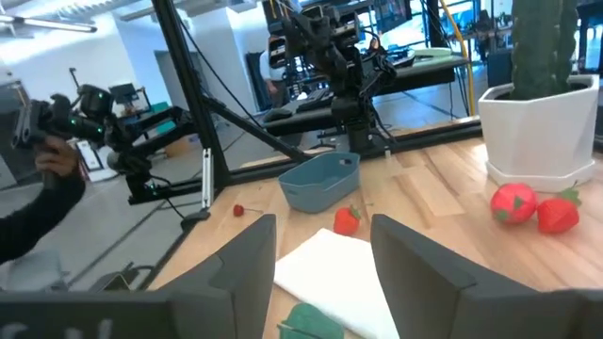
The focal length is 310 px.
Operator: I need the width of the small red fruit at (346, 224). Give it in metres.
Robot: 0.035 meters or so.
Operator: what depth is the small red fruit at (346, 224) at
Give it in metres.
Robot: The camera is 0.443 meters from the small red fruit at (346, 224).
